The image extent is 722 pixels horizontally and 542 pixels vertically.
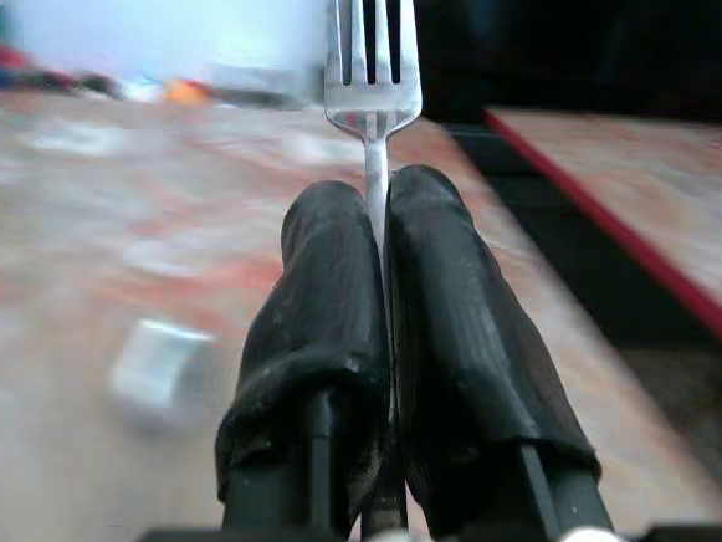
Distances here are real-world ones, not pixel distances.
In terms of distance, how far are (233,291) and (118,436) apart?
0.12 metres

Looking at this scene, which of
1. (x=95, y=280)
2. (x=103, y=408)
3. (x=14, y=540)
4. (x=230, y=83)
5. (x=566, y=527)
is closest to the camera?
(x=566, y=527)

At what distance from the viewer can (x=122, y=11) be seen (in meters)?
0.83

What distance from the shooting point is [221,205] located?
427 millimetres

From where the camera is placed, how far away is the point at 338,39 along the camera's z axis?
11.4 cm

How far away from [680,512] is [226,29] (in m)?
0.90

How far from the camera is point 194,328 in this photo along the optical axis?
27.0 cm

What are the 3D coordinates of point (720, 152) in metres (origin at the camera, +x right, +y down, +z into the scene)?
(0.587, -0.194, 0.815)

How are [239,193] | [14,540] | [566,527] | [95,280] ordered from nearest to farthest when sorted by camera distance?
[566,527], [14,540], [95,280], [239,193]

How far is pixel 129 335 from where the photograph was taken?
0.854 ft

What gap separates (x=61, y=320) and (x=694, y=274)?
0.44 m

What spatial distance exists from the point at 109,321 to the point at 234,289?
0.240ft

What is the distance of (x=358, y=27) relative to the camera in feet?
0.36

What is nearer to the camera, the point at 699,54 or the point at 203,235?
the point at 203,235

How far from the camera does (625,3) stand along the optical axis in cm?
88.6

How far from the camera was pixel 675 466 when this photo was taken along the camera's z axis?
23.5 centimetres

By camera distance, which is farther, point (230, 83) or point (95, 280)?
point (230, 83)

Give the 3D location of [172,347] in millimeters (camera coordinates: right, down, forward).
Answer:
(-94, 38, 252)

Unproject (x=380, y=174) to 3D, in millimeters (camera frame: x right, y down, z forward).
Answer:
(4, -19, 98)

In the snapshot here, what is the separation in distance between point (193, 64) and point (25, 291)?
68.4 cm

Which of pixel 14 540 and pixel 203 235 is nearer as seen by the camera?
pixel 14 540

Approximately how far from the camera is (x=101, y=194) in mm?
427

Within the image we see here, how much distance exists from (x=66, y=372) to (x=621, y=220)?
461 mm
